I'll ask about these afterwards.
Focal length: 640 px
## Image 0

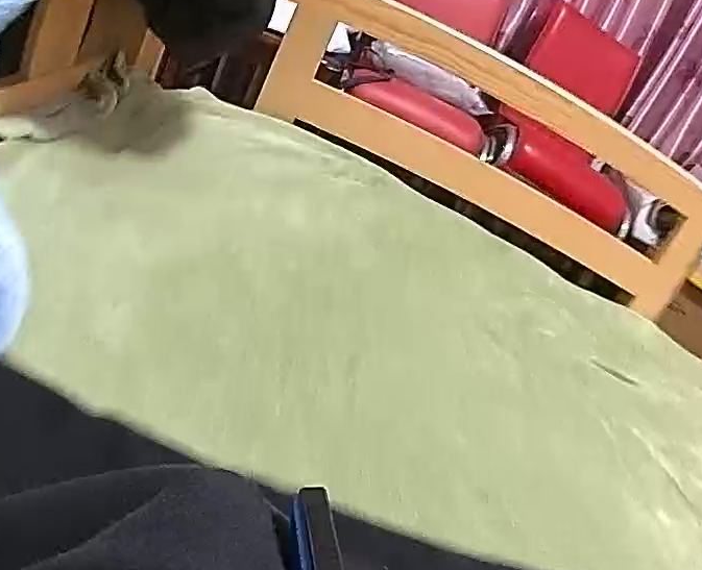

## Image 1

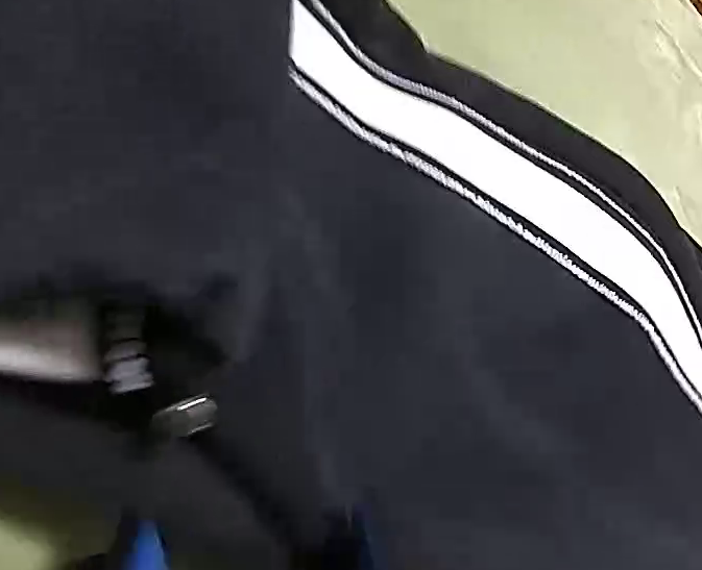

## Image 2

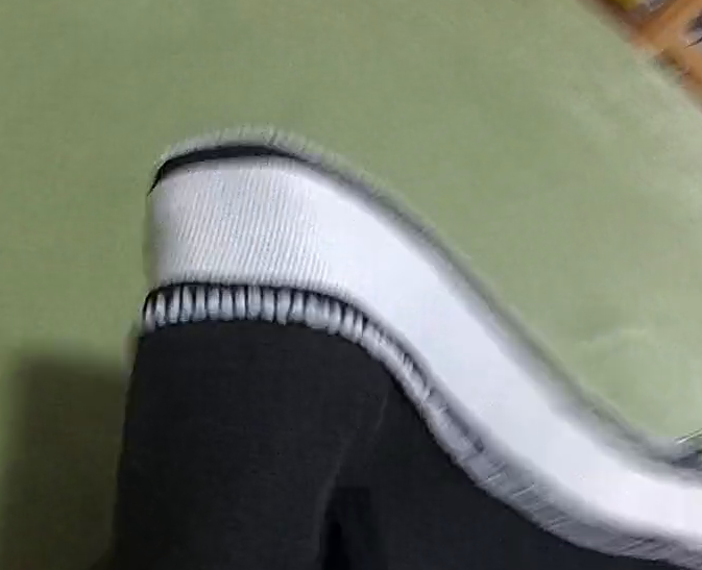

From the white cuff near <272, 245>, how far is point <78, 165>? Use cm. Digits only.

13.1

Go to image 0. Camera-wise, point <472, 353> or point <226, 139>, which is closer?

point <472, 353>

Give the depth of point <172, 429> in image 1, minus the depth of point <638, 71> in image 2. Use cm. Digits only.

-84.2

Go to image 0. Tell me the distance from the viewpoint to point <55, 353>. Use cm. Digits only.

37.6

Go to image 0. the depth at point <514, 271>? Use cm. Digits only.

85.1

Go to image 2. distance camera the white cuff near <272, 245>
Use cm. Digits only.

12.8

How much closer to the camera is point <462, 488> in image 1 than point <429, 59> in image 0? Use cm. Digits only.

68.2

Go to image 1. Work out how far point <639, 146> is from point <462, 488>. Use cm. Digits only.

39.0

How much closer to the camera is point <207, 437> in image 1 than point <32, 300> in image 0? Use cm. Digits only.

28.1

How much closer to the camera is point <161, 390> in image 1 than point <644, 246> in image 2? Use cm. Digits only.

39.6

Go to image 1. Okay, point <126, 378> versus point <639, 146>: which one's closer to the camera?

point <126, 378>

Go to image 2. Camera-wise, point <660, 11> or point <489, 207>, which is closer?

point <489, 207>

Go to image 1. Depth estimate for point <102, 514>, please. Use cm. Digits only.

11.7

